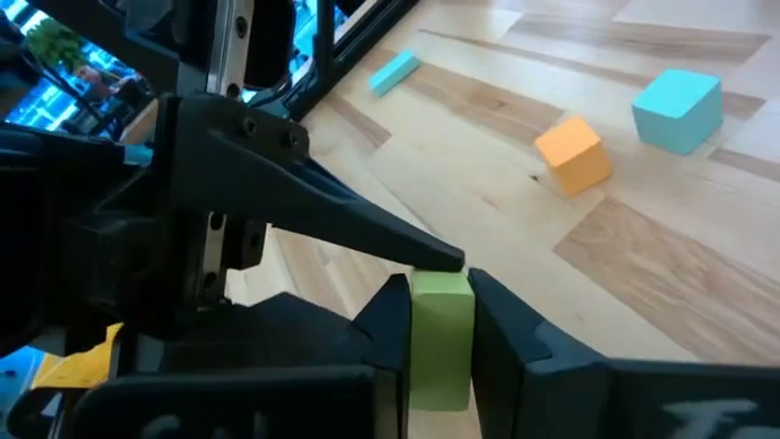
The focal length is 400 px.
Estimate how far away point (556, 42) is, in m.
0.341
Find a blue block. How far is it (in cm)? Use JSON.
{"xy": [678, 105], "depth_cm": 20.6}
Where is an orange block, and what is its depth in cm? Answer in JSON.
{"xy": [569, 146], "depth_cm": 23.2}
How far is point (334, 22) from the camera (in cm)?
53.8
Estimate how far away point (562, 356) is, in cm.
6.2
